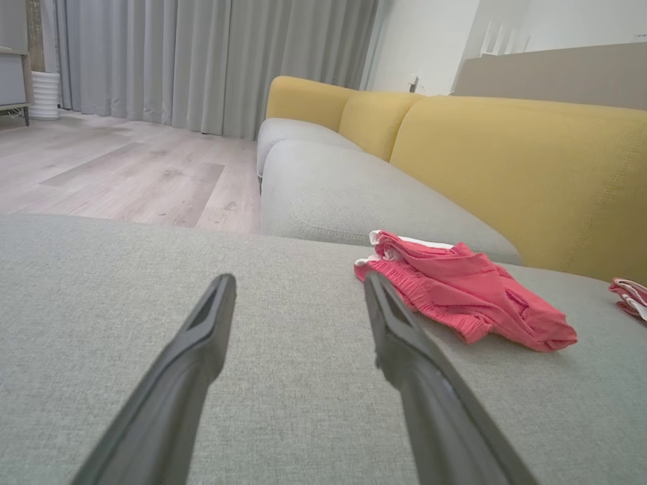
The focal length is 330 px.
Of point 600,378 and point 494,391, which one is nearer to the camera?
point 494,391

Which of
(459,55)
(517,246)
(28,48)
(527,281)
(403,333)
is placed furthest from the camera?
(28,48)

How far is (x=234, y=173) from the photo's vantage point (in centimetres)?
218.3

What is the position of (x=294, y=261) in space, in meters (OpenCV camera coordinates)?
(-0.034, 0.022, 0.382)

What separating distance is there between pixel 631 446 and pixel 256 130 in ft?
12.365

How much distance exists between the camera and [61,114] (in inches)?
113.17

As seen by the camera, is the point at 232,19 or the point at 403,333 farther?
the point at 232,19

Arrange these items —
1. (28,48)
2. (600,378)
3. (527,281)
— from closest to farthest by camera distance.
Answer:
(600,378) < (527,281) < (28,48)

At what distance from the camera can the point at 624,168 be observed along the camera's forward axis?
0.676m

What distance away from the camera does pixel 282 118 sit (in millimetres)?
2783

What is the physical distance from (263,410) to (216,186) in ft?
5.824

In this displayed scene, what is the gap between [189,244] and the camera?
1.228 ft

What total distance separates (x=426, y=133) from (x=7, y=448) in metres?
1.510

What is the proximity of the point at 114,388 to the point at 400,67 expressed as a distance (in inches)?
114.90

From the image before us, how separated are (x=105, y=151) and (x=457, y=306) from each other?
7.930 feet

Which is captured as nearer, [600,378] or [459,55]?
[600,378]

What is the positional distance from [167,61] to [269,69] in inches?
39.90

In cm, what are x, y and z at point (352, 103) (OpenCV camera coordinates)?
(21.6, -106.5, 259.0)

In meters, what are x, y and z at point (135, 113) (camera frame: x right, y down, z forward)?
(-1.961, -1.356, 3.332)

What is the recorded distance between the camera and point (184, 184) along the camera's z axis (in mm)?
1752

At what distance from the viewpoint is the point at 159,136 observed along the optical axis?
9.238 ft

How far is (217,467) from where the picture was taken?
161mm

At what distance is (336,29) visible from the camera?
3.403 meters
